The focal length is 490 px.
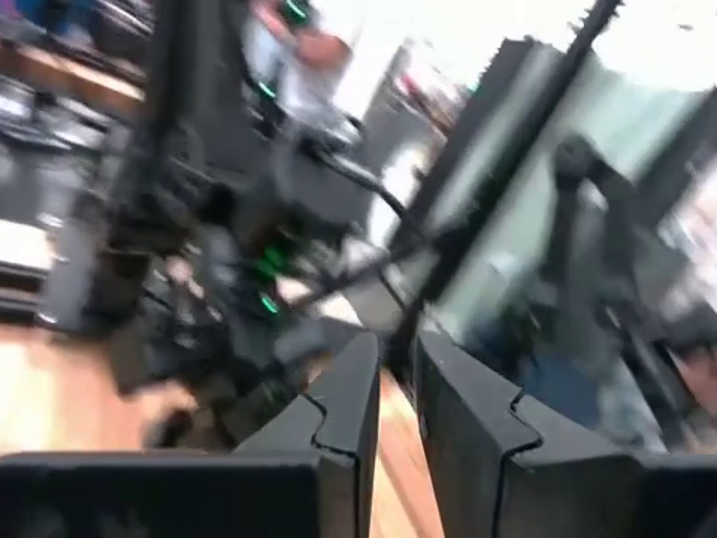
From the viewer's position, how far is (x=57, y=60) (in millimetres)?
1210

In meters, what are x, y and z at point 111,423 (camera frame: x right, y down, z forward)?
(-0.205, 0.128, 0.399)

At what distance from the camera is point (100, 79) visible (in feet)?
4.125

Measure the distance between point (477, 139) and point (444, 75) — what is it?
1143 millimetres

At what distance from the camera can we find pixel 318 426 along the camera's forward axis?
6.3 cm

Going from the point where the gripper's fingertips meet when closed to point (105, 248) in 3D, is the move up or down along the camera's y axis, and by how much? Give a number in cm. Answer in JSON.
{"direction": "up", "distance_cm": 3.9}

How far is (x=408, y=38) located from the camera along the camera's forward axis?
159.22 inches

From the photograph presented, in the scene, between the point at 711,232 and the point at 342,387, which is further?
the point at 711,232

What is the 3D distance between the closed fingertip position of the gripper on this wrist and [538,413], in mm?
45

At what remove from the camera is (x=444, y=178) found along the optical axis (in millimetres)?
3328

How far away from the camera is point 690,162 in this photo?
2.216 m

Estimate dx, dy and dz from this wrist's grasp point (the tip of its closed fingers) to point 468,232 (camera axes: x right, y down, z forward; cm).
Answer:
(12.2, -6.4, 47.4)

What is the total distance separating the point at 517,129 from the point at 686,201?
7.342ft

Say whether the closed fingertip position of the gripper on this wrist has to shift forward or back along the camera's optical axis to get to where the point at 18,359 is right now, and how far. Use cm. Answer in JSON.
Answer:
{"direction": "forward", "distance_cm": 30.0}

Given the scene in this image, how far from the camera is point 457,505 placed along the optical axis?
0.075 meters

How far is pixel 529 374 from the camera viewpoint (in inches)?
31.29

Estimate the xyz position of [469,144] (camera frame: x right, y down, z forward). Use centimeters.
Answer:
(73.6, -82.4, 319.8)

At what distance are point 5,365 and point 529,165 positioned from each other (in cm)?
55.4

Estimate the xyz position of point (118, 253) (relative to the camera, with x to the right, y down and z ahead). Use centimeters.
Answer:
(-22.2, -1.4, 44.6)

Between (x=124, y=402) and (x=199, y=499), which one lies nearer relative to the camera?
(x=199, y=499)

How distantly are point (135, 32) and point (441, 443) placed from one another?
1.728m

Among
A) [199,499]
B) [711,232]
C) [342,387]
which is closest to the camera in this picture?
[199,499]

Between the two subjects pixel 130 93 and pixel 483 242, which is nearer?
pixel 483 242

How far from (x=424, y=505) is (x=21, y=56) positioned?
1315 mm

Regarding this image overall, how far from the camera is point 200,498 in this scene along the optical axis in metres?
0.034

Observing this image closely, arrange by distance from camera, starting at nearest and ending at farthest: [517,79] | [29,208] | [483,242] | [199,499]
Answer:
1. [199,499]
2. [483,242]
3. [29,208]
4. [517,79]

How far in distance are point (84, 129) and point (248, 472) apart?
9.369 ft
